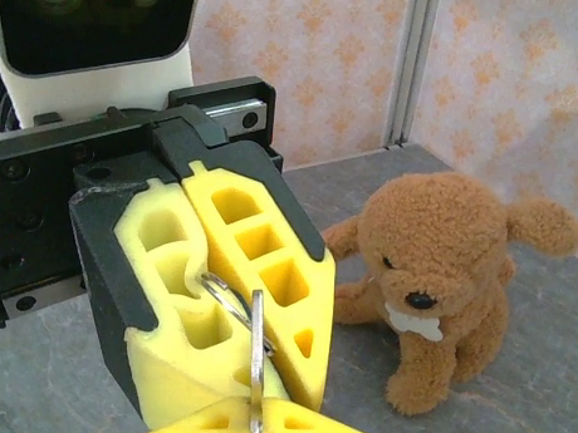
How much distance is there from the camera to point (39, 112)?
133 mm

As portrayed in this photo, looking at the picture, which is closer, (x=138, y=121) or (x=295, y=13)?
(x=138, y=121)

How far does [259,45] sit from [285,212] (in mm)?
687

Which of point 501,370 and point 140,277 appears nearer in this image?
point 140,277

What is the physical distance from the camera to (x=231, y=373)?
0.320 feet

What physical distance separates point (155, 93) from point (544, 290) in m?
0.587

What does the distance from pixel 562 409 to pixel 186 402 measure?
0.487m

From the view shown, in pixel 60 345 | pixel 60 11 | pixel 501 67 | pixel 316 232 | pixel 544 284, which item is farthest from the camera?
pixel 501 67

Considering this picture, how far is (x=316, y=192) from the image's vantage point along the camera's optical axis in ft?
2.493

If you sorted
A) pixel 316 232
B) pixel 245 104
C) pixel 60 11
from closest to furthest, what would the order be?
pixel 60 11, pixel 316 232, pixel 245 104

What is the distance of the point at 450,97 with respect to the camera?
0.835 meters

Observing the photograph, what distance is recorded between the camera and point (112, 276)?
0.331 feet

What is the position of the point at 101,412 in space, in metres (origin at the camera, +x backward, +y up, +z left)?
(-0.441, -0.184, 0.176)

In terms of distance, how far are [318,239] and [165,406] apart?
0.053m

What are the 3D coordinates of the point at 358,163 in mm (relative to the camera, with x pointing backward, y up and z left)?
(-839, 88, -116)

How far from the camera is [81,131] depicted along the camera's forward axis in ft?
0.410

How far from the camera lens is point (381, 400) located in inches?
18.44

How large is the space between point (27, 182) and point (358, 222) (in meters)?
0.339

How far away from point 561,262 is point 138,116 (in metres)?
0.653

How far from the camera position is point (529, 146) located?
71.5 centimetres

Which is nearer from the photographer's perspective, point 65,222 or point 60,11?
point 60,11

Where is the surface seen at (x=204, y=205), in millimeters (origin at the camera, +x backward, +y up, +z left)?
(-118, 3, 21)

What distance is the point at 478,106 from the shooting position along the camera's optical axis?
30.92 inches
